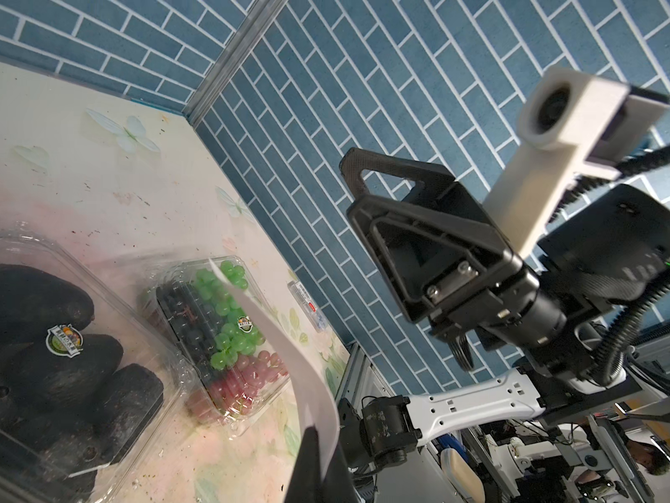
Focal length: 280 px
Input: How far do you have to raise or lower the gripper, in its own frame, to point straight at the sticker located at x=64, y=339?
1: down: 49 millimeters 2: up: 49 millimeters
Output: 1
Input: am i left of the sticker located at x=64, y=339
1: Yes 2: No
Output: 2
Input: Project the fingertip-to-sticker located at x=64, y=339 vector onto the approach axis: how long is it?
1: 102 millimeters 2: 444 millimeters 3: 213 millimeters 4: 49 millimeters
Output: 1
